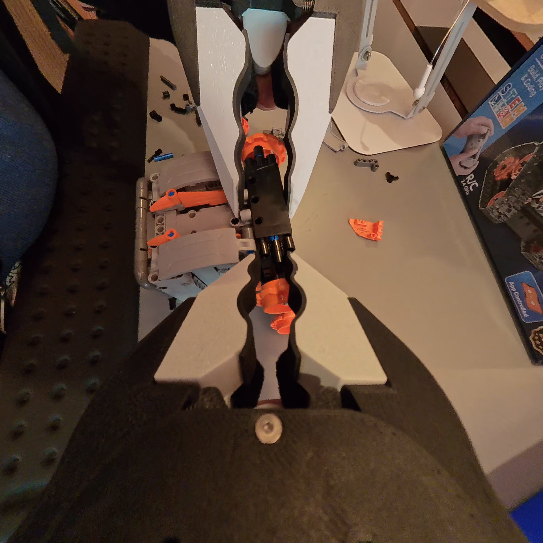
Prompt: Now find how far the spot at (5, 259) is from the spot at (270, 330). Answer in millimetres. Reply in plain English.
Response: The actual distance between the spot at (270, 330) and the spot at (5, 259) is close to 231 millimeters.

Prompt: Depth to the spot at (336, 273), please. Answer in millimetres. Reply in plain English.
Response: Judging by eye, the spot at (336, 273) is 262 millimeters from the camera.

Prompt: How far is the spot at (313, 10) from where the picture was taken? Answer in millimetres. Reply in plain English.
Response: Relative to the camera, the spot at (313, 10) sits at a depth of 114 millimeters.

